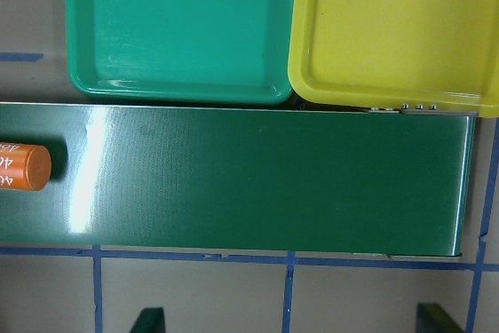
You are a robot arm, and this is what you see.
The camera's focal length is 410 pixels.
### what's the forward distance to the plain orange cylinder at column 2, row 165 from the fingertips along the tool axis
about 244 millimetres

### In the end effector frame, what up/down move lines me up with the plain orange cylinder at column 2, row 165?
up: 31 millimetres

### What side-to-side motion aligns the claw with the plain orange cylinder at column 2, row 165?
left: 260 millimetres

